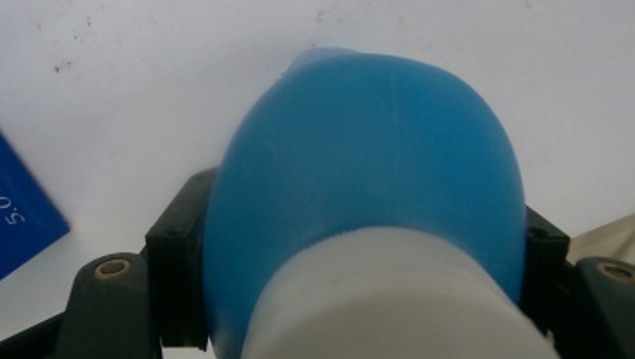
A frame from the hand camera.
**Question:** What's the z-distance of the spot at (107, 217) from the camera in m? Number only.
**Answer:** 0.261

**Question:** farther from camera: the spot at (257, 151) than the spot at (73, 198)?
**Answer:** No

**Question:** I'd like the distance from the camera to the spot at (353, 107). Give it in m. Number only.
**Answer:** 0.073

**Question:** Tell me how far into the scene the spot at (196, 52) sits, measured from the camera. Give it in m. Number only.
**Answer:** 0.231

